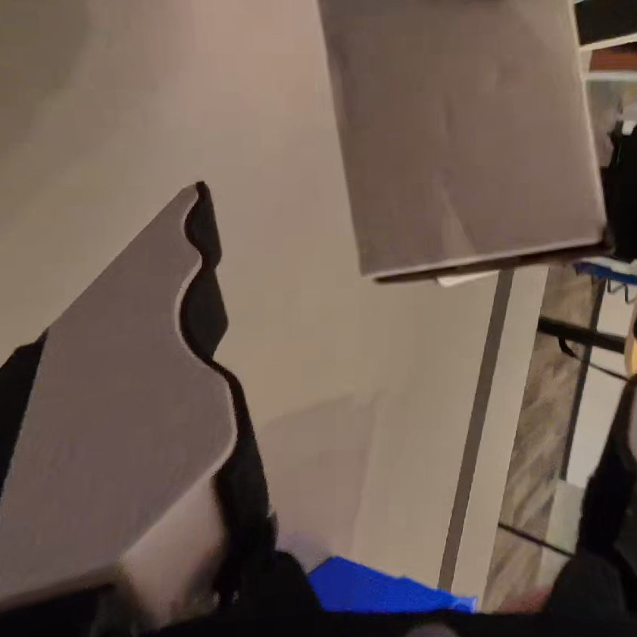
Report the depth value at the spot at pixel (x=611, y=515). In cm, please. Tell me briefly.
Measured from the camera, the spot at pixel (x=611, y=515) is 7.3 cm away.

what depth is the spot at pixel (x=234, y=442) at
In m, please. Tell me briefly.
Along the camera's viewing axis, the spot at pixel (x=234, y=442) is 0.078 m out.

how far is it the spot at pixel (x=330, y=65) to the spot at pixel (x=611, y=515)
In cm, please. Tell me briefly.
From the spot at pixel (x=330, y=65) to the spot at pixel (x=611, y=515) it is 10.1 cm.

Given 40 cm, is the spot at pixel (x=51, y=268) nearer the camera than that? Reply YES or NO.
YES

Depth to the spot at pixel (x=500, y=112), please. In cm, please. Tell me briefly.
The spot at pixel (x=500, y=112) is at a depth of 11.7 cm.

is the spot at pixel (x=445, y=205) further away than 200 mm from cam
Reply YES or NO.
NO

